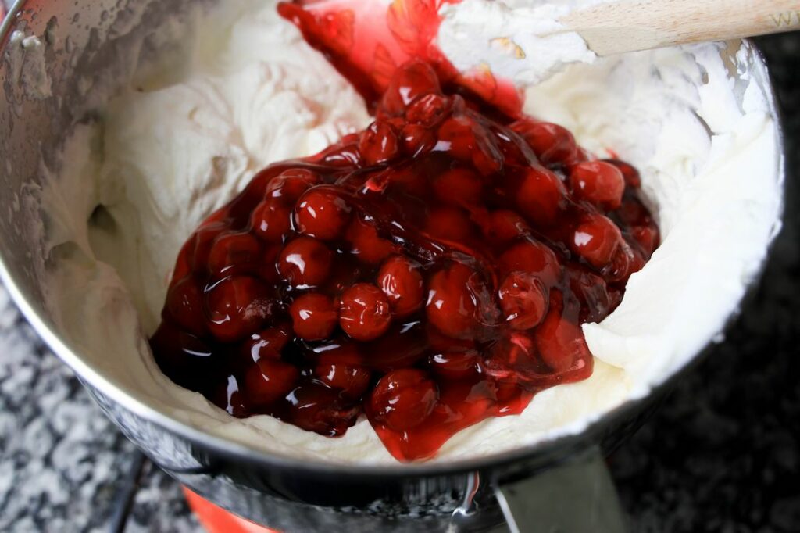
larger in reality the dark red cherry cluster seen at (407, 273) or the red cherry seen at (561, 339) - the dark red cherry cluster
